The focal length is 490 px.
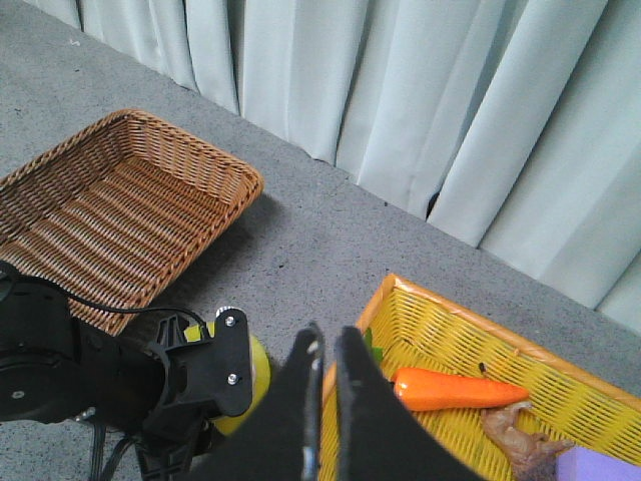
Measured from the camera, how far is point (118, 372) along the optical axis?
30.4 cm

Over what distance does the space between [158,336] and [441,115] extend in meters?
0.376

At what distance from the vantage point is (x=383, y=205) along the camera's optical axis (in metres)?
0.701

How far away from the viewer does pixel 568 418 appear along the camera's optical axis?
49.5cm

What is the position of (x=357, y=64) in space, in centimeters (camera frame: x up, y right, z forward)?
(20.9, 4.1, 62.3)

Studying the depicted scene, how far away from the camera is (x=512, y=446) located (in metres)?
0.465

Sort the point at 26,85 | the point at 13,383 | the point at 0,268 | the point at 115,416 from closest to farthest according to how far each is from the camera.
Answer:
the point at 13,383
the point at 0,268
the point at 115,416
the point at 26,85

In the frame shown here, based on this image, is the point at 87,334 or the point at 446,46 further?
the point at 446,46

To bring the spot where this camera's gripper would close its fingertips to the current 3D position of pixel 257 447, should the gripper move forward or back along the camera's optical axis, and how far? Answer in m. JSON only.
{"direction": "back", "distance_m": 0.049}

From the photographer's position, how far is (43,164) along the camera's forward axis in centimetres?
58.5

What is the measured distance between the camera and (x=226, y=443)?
70 millimetres

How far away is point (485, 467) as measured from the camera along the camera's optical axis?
0.475 metres

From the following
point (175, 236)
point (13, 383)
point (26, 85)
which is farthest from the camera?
point (26, 85)

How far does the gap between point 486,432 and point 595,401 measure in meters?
0.109

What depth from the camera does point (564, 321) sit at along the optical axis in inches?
23.97

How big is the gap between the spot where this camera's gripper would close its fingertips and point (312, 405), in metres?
0.037

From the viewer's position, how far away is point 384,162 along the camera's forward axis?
0.645 m

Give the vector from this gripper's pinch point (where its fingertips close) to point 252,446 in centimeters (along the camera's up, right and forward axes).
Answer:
(0.2, -1.1, -4.8)

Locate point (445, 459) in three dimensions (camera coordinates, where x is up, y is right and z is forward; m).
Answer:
(-0.030, 0.016, 0.064)

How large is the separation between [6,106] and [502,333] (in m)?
0.748

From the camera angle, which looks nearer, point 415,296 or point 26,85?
point 415,296

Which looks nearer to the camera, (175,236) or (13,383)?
(13,383)

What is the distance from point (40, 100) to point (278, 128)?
1.189ft

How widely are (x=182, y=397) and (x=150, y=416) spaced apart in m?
0.027

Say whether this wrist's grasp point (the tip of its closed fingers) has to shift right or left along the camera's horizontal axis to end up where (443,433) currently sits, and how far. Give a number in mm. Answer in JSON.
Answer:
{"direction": "right", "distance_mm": 117}

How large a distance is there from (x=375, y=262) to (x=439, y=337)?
139mm

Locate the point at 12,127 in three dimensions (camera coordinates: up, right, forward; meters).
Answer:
(0.146, -0.444, 0.705)
